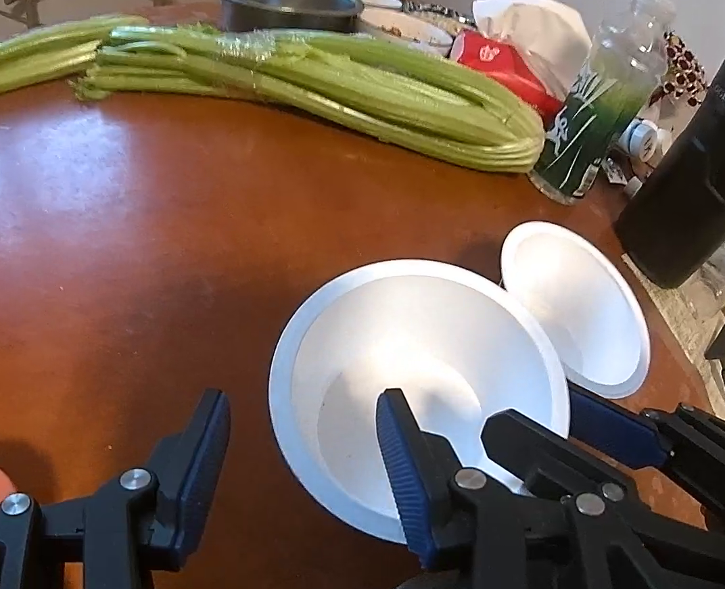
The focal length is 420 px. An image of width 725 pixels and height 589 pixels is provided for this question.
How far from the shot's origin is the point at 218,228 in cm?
22.8

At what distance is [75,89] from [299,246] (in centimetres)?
26.0

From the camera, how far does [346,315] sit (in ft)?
0.511

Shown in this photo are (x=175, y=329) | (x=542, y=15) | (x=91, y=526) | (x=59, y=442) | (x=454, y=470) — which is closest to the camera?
(x=91, y=526)

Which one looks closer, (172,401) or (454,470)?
(454,470)

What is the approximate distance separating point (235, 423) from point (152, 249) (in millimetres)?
109

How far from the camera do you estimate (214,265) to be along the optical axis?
212mm

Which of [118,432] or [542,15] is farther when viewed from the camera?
[542,15]

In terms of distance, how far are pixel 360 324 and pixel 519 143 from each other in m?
0.247

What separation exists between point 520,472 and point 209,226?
0.202 m

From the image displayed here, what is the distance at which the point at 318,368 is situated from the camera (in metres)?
0.150

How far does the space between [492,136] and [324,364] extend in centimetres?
25.2

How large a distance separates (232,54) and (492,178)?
239 millimetres

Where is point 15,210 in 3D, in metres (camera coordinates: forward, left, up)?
(0.191, 0.216, 0.054)

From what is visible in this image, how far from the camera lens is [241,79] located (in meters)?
0.285

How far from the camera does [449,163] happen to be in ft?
1.107

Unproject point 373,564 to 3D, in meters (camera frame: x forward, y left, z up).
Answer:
(0.149, -0.008, -0.114)

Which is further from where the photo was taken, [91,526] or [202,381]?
[202,381]

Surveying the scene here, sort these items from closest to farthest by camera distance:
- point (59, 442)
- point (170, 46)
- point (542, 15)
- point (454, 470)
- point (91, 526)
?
point (91, 526)
point (454, 470)
point (59, 442)
point (170, 46)
point (542, 15)

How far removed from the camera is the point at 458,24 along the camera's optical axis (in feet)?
1.652

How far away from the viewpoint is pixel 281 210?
250 millimetres

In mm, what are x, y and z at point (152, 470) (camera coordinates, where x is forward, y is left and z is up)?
(76, 44, -39)

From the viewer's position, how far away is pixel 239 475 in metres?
0.156
